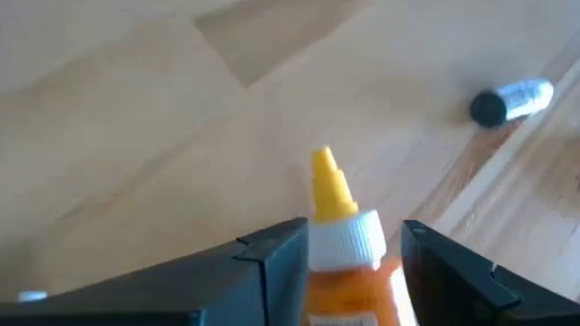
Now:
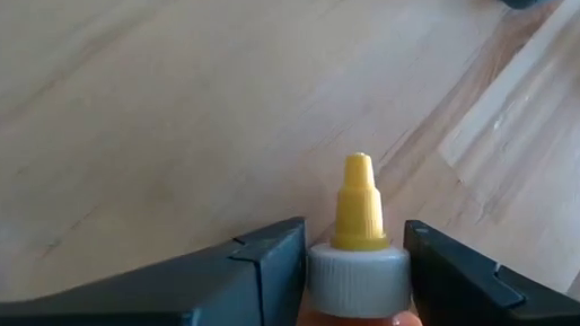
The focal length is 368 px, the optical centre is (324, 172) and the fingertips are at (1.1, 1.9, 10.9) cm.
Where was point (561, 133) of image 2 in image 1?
[525, 229]
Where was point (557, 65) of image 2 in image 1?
[520, 172]
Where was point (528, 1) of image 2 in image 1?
[495, 123]
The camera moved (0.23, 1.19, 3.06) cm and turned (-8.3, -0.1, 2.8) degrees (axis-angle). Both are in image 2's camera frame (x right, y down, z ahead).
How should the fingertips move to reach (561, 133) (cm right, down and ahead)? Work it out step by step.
In image 1: (525, 229)
Lens distortion: small
Without the rotation = (525, 229) rotated by (8.3, 0.1, -2.8) degrees = (525, 166)
Disparity in x = 525 - 561 = -36 px
Pixels from centre = 525 - 324 = 201 px
Depth = (focal length * move right - pixels from centre * move ahead) / disparity = (368 * 0.23 - 201 * 3.06) / (-36) = (84.64 - 615.06) / (-36) = -530.42 / (-36) = 14.7 cm
Right of the camera = (x - centre x) * depth / focal length = (561 - 324) * 14.7 / 368 = 9.5 cm
Down from the camera = (y - centre y) * depth / focal length = (133 - 172) * 14.7 / 368 = -1.6 cm
From the fingertips = (right, down, depth) - fingertips = (9.5, -1.6, 14.7) - (1.1, 1.9, 10.9) = (8.4, -3.5, 3.8) cm
Is that point where the fingertips would close? no
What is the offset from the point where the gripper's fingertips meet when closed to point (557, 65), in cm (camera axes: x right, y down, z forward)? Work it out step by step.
In image 1: (520, 172)
Lens distortion: small
Without the rotation = (520, 172) rotated by (8.3, 0.1, -2.8) degrees = (522, 109)
Disparity in y = 109 - 65 = 44 px
Pixels from centre = 109 - 172 = -63 px
Depth = (focal length * move down - pixels from centre * move ahead) / disparity = (368 * 1.19 - (-63) * 3.06) / 44 = (437.92 - (-192.78)) / 44 = 630.7 / 44 = 14.3 cm
Right of the camera ~ 9.2 cm
Down from the camera ~ -4.2 cm
From the fingertips = (right, down, depth) - fingertips = (9.2, -4.2, 14.3) - (1.1, 1.9, 10.9) = (8.1, -6.1, 3.4) cm
Is that point where the fingertips would close? no
